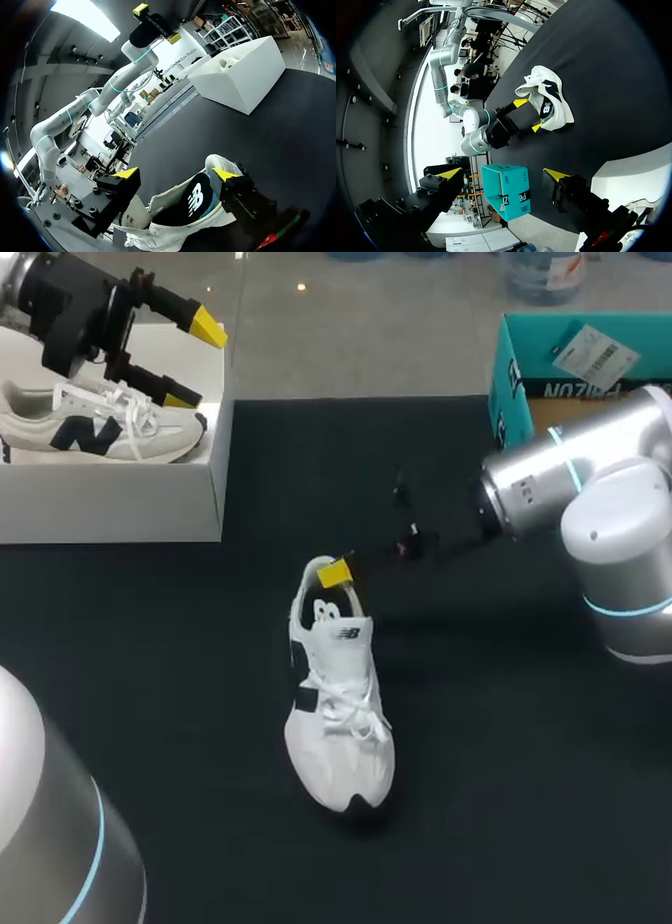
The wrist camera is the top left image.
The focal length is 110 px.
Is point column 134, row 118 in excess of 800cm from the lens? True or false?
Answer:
False
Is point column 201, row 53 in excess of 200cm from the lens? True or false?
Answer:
True
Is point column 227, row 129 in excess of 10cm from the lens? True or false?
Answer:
True
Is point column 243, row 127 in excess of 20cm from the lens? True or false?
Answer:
True
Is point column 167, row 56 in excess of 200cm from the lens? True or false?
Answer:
True
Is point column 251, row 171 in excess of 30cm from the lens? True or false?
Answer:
False
